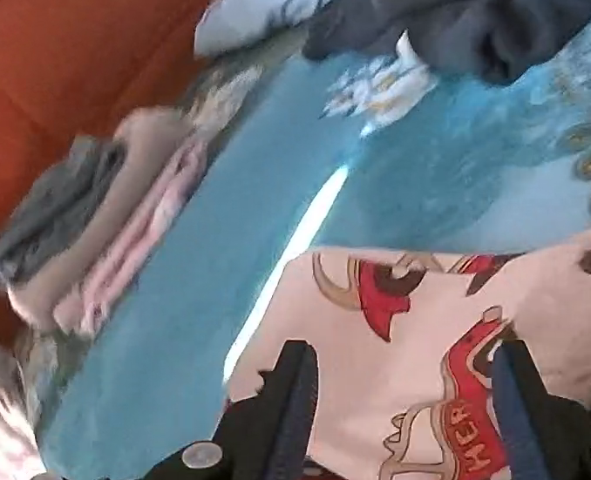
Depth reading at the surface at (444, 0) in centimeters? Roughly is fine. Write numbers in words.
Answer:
thirty-six centimetres
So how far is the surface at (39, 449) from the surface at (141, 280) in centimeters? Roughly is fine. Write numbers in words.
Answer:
twenty-six centimetres
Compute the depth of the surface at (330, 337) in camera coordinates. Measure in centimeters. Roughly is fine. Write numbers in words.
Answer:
twenty-four centimetres
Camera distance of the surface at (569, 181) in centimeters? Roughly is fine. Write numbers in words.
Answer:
twenty-three centimetres
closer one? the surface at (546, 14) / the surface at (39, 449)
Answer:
the surface at (546, 14)
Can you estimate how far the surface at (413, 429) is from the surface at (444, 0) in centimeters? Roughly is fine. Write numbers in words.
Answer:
thirty-two centimetres
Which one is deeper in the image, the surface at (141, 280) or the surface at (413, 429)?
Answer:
the surface at (141, 280)
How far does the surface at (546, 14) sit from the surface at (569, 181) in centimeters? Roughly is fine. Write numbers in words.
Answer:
thirteen centimetres
